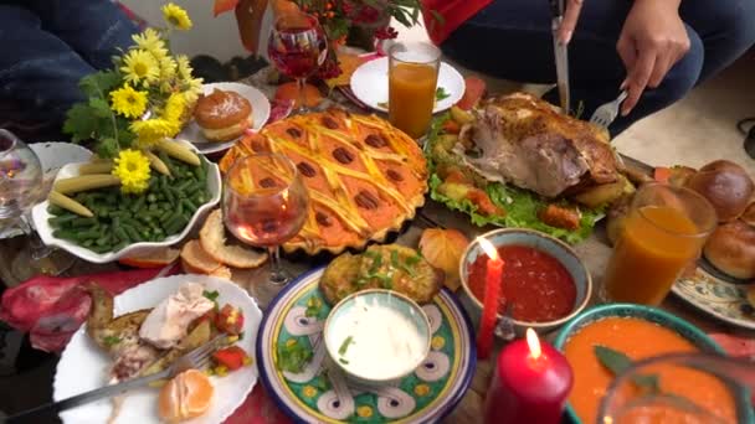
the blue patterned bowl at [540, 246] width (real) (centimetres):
15.4
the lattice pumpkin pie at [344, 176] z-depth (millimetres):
1039
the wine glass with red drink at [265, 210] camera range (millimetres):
828
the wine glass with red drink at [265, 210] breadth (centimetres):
9.3
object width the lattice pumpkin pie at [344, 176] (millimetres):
253
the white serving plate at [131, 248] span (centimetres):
21.8
